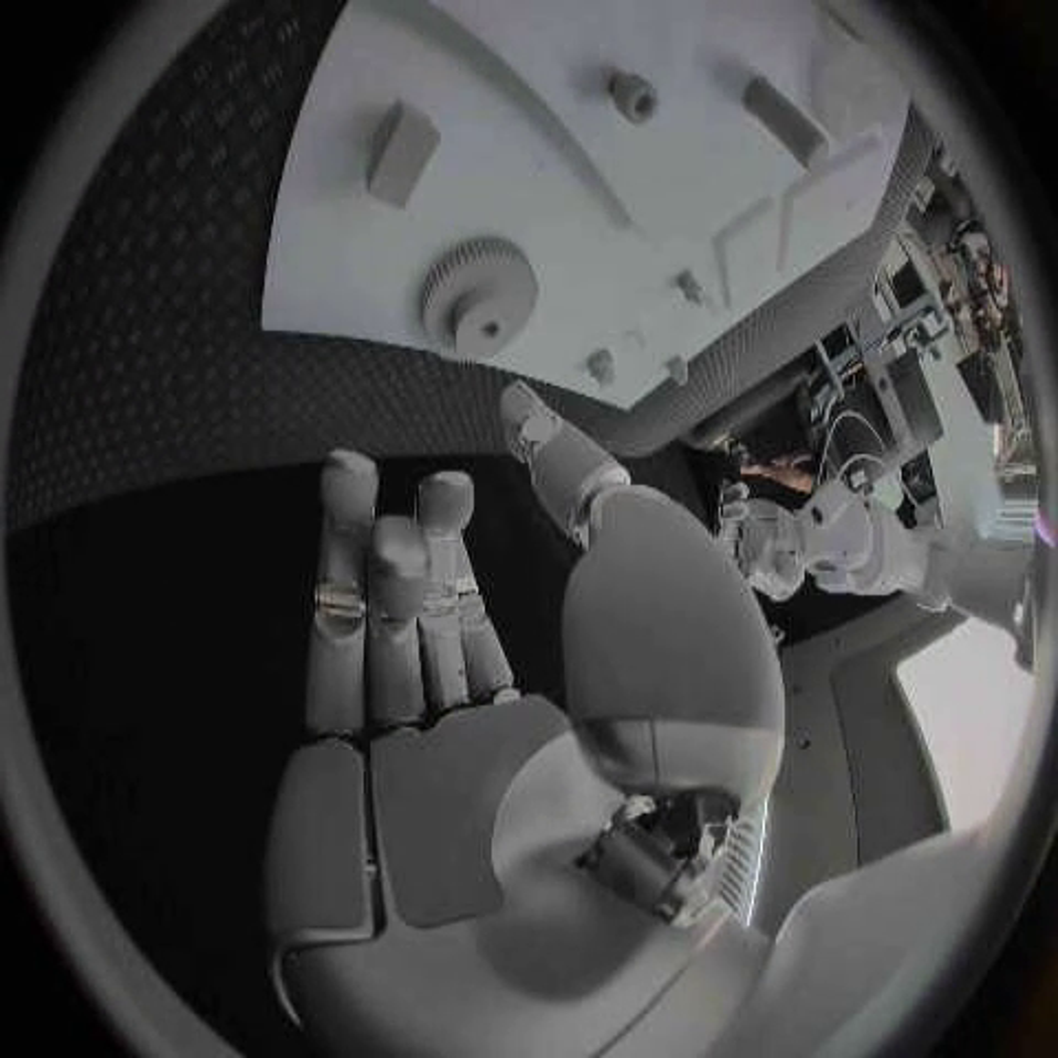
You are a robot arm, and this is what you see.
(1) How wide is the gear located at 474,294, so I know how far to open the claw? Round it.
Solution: Around 5 cm
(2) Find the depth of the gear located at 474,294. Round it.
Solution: Around 12 cm
